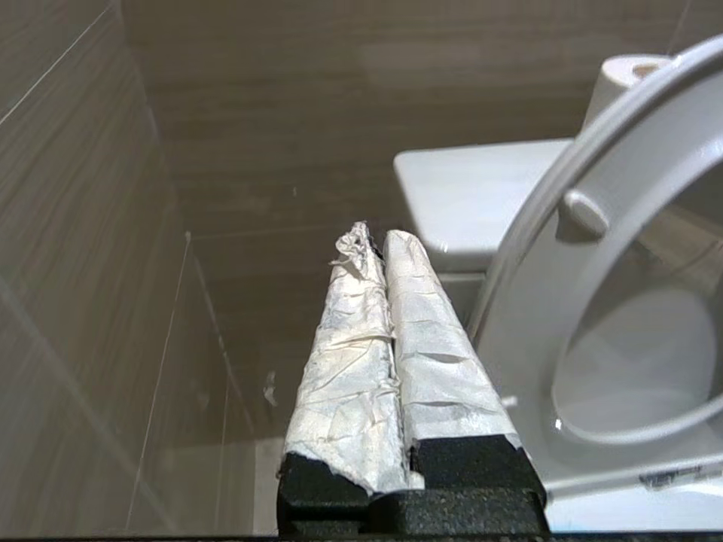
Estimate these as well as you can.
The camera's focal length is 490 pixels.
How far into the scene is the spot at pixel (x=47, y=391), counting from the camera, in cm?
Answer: 31.2
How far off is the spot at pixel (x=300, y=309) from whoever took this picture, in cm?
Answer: 81.5
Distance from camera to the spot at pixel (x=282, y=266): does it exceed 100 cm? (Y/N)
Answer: N
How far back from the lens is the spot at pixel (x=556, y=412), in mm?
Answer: 492
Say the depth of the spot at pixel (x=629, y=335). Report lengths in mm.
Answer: 514
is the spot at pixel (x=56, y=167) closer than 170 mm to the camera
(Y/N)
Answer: N
